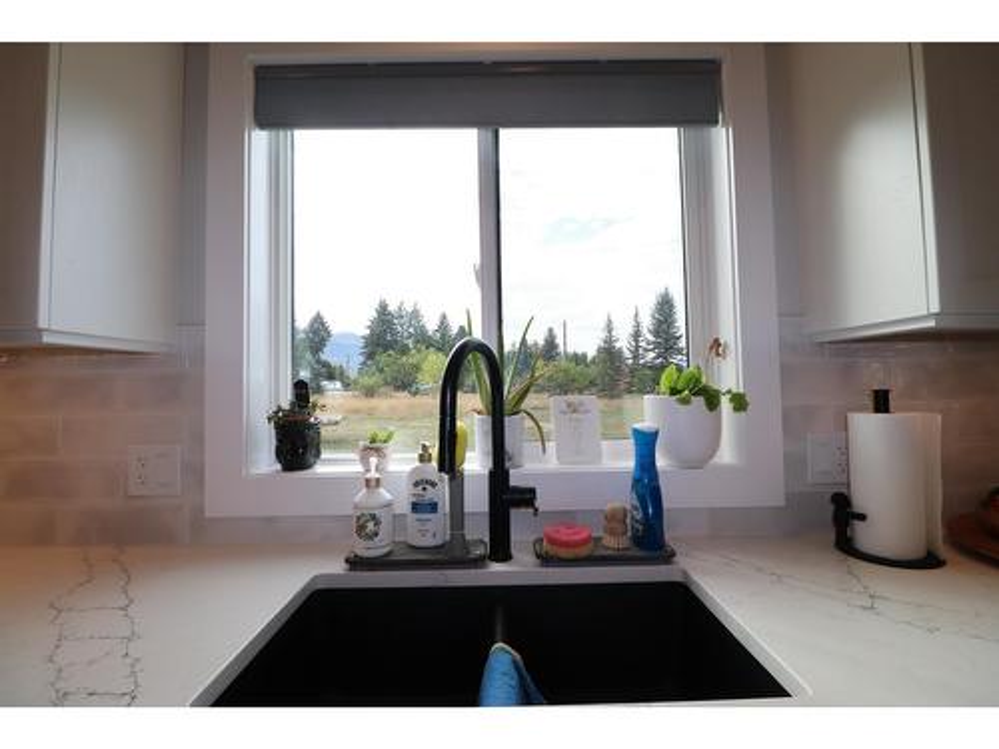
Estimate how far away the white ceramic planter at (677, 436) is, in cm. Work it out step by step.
Edges: (643, 420), (721, 420)
Real size ≈ 17.1 cm
Size in the image = 721 − 643 = 78 px
Focal length ≈ 460 px
Depth = focal length × real size ÷ size in the image = 460 × 17.1 ÷ 78 = 100.8 cm
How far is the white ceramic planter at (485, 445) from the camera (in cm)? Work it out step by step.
Edges: (486, 414), (486, 470)
Real size ≈ 12.8 cm
Size in the image = 470 − 414 = 56 px
Depth = focal length × real size ÷ size in the image = 460 × 12.8 ÷ 56 = 105.1 cm
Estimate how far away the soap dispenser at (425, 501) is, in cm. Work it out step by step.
Edges: (425, 442), (425, 548)
Real size ≈ 20.8 cm
Size in the image = 548 − 442 = 106 px
Depth = focal length × real size ÷ size in the image = 460 × 20.8 ÷ 106 = 90.3 cm
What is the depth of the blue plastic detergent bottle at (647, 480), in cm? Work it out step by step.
Edges: (641, 423), (649, 552)
Real size ≈ 24.8 cm
Size in the image = √((649 − 641)² + (552 − 423)²) = 129 px
Depth = focal length × real size ÷ size in the image = 460 × 24.8 ÷ 129 = 88.4 cm
